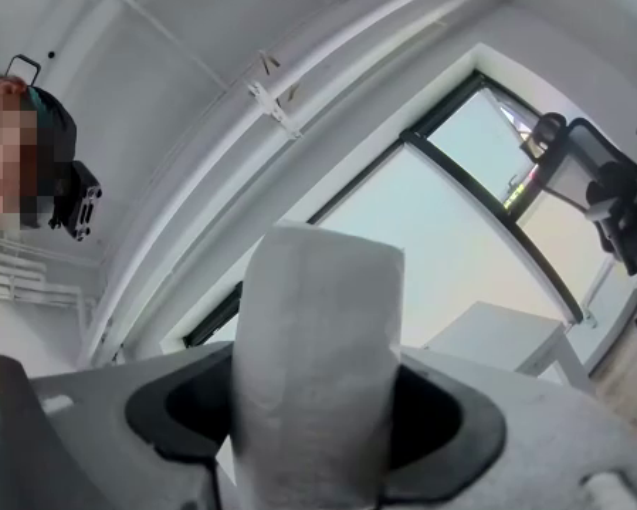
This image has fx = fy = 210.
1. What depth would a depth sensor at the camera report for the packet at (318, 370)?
0.079 m.
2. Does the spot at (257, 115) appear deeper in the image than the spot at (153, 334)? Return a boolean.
False
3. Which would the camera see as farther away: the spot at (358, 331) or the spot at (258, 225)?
The spot at (258, 225).
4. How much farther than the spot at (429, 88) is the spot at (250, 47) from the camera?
0.237 m.
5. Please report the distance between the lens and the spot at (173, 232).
1.118 m.
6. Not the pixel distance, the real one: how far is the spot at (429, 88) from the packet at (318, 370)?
1.597 m.
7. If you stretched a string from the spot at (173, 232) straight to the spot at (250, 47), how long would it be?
1.620 m.
